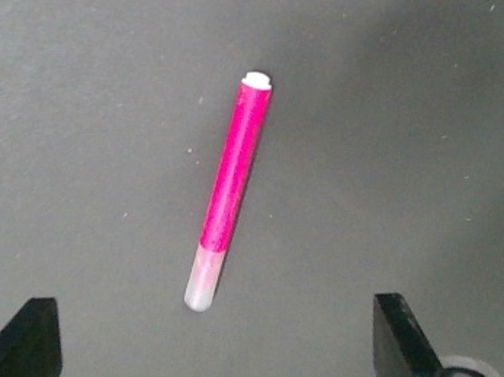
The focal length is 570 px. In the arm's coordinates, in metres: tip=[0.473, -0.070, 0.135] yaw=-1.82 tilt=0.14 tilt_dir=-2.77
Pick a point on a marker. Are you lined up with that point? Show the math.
Marker: at (231, 180)
Spot straight below the gripper: (213, 191)
Offset right in the picture ~ 0.010 m
Offset up in the picture ~ 0.007 m
Picture right, in the arm's axes = (cos(yaw), sin(yaw)) = (cos(-1.82), sin(-1.82)) = (-0.247, -0.969)
Picture up, in the arm's axes = (-sin(yaw), cos(yaw)) = (0.969, -0.247)
Move = offset right * picture right + offset up * picture up = 0.010 * (-0.247, -0.969) + 0.007 * (0.969, -0.247) = (0.004, -0.011) m
Target = tip + move = (0.473, -0.070) + (0.004, -0.011) = (0.477, -0.081) m
Distance to move = sqrt(0.004**2 + (-0.011)**2) = 0.012 m
Lined up (within 0.02 m)? 0.012 < 0.02, so yes
